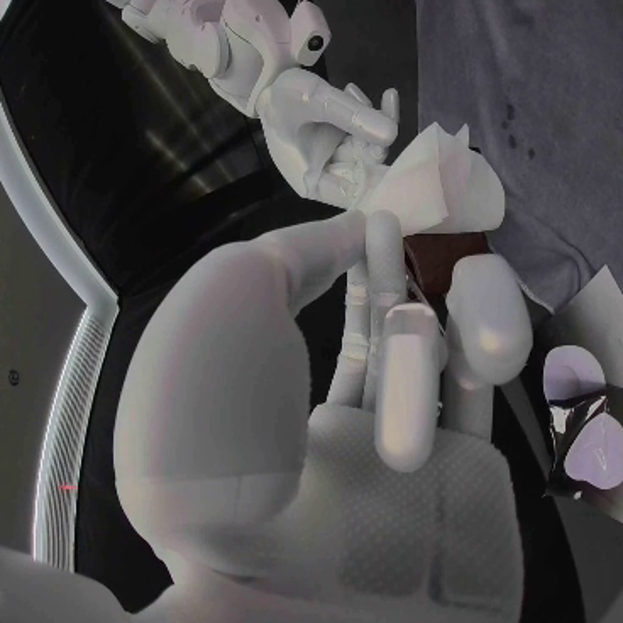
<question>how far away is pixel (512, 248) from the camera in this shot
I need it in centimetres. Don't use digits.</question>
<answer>Nineteen centimetres</answer>
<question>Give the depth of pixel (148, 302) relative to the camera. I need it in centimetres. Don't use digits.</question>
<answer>One hundred centimetres</answer>
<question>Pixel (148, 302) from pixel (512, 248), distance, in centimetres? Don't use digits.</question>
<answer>One hundred thirty-three centimetres</answer>
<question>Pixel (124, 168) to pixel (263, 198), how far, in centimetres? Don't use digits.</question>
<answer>Sixty-seven centimetres</answer>
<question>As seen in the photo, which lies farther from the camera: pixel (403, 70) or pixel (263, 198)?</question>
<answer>Pixel (263, 198)</answer>
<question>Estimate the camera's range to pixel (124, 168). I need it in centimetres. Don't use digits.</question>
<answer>Seventy-four centimetres</answer>
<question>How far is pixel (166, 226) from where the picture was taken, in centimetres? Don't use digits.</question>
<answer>Ninety-five centimetres</answer>
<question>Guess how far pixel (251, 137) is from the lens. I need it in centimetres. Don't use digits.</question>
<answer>Eighty-three centimetres</answer>
